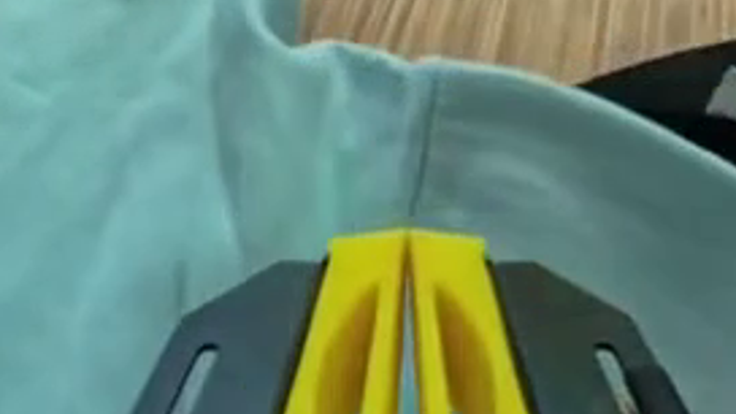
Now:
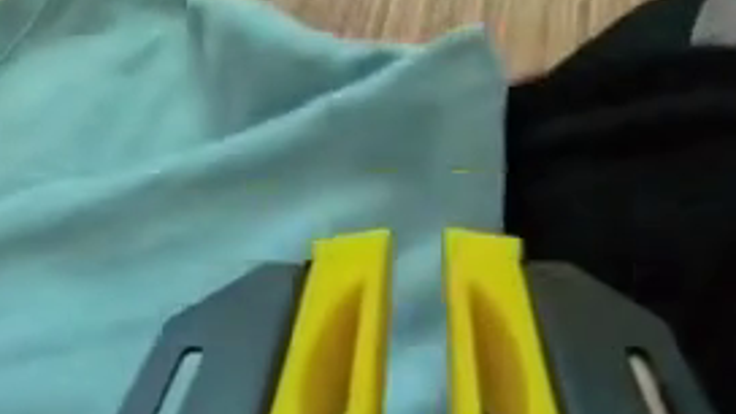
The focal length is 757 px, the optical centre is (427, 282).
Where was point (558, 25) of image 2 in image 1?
[575, 50]
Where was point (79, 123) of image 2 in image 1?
[78, 52]
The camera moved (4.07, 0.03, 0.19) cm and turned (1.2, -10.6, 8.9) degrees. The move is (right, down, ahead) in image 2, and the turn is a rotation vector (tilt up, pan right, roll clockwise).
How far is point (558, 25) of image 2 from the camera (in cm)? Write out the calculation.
Match in image 1: (575, 50)
Lens distortion: too large to triangulate
Depth by eye ≈ 24.4 cm
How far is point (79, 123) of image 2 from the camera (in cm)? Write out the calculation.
Match in image 1: (78, 52)
Lens distortion: too large to triangulate
Depth by eye ≈ 24.4 cm
